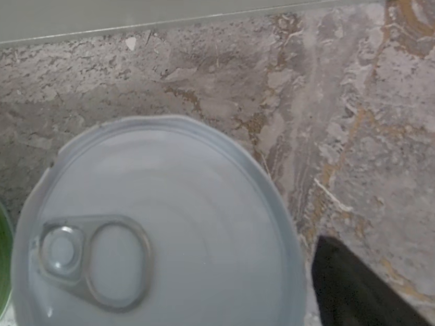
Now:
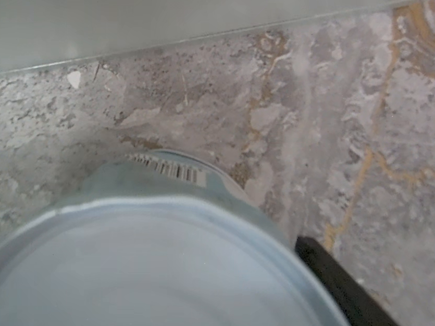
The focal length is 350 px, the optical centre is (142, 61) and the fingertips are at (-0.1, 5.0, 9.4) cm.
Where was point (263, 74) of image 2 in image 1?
[279, 46]
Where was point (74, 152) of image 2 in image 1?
[128, 98]
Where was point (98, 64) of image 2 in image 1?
[149, 33]
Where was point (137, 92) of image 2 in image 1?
[179, 55]
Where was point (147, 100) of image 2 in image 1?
[187, 62]
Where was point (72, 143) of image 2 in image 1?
[127, 91]
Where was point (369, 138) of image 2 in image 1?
[361, 99]
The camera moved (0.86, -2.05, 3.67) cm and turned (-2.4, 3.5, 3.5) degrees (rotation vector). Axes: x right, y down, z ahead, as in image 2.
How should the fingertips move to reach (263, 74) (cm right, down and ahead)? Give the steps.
Same point in image 1: (279, 46)
Lens distortion: small
With the camera's turn undone = (279, 46) rotated by (2.4, -3.5, -3.5) degrees = (254, 24)
Shift in y = 24 − 74 = -50 px
Pixels from centre = 24 − 61 = -37 px
Depth = (focal length × move down − pixels from centre × move ahead) / shift = (350 × (-2.05) − (-37) × 3.67) / (-50) = (-717.5 − (-135.79)) / (-50) = -581.71 / (-50) = 11.6 cm
Right of the camera = (x − centre x) × depth / focal length = (263 − 142) × 11.6 / 350 = 4.0 cm
Down from the camera = (y − centre y) × depth / focal length = (74 − 61) × 11.6 / 350 = 0.4 cm
From the fingertips = (right, down, depth) − fingertips = (4.0, 0.4, 11.6) − (-0.1, 5.0, 9.4) = (4.1, -4.6, 2.2) cm
Would closing now pinch that exact spot? no
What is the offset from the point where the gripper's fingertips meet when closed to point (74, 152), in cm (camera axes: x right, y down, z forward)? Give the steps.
Same point in image 1: (128, 98)
Lens distortion: small
With the camera's turn undone = (128, 98) rotated by (2.4, -3.5, -3.5) degrees = (108, 85)
Shift in y = 85 − 152 = -67 px
Pixels from centre = 85 − 61 = 24 px
Depth = (focal length × move down − pixels from centre × move ahead) / shift = (350 × (-2.05) − 24 × 3.67) / (-67) = (-717.5 − 88.08) / (-67) = -805.58 / (-67) = 12.0 cm
Right of the camera ≈ -2.3 cm
Down from the camera ≈ 2.9 cm
From the fingertips = (right, down, depth) − fingertips = (-2.3, 2.9, 12.0) − (-0.1, 5.0, 9.4) = (-2.2, -2.1, 2.6) cm
Would closing now pinch that exact spot? no
